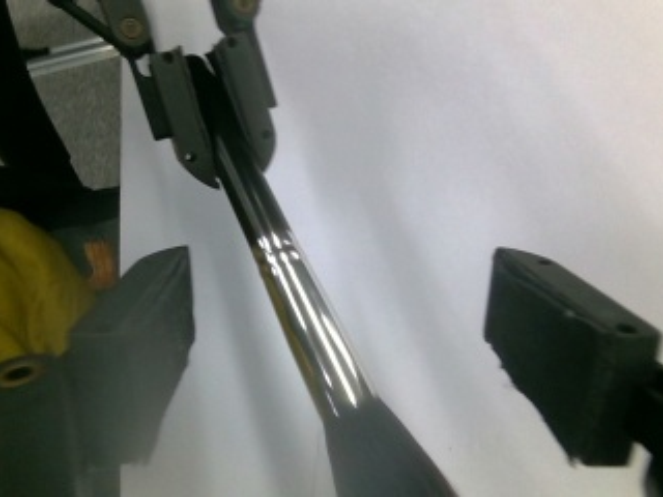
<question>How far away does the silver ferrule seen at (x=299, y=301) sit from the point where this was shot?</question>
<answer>around 109 millimeters</answer>
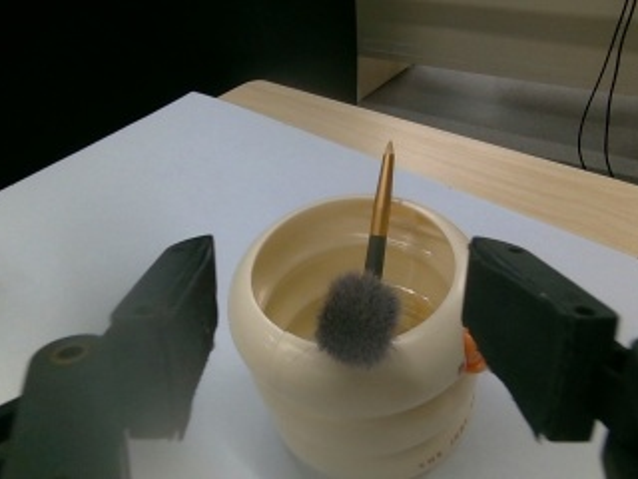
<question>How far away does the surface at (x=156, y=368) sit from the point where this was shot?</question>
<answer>around 66 millimeters</answer>
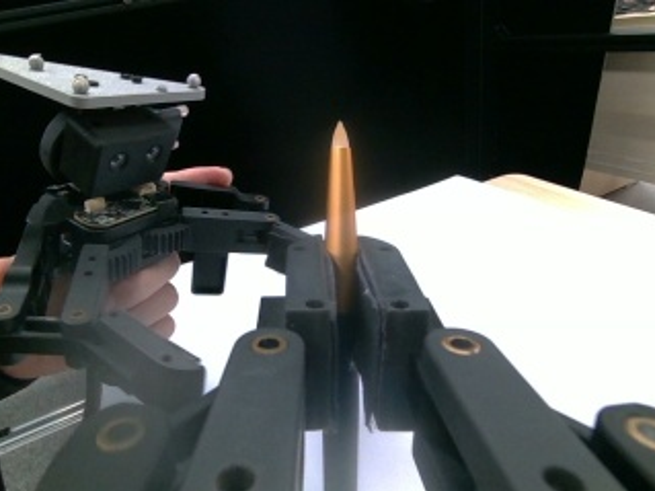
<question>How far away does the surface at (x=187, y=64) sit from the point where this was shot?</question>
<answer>around 1059 millimeters</answer>
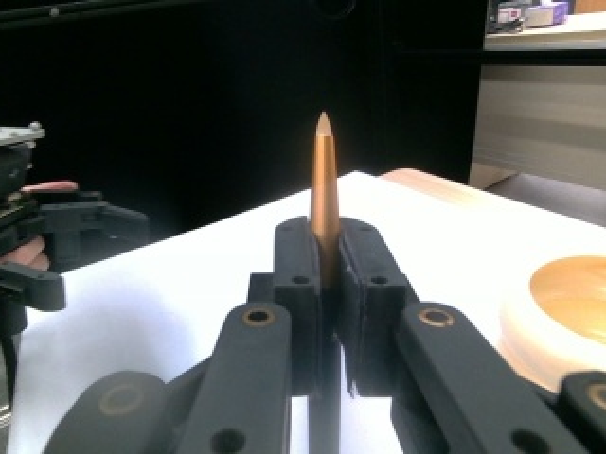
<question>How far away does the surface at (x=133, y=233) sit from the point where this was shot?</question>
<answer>around 324 millimeters</answer>
